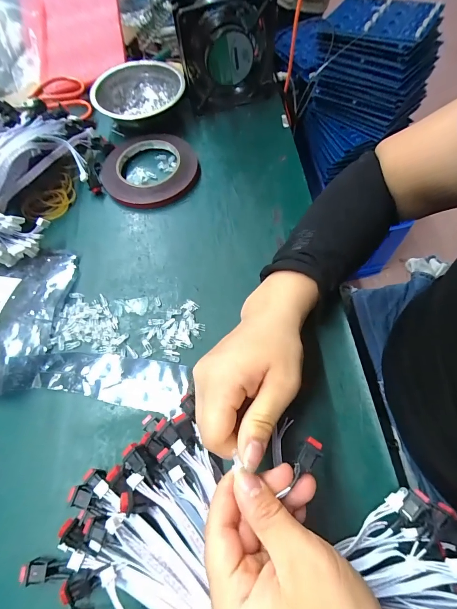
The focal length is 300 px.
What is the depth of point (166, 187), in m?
0.382
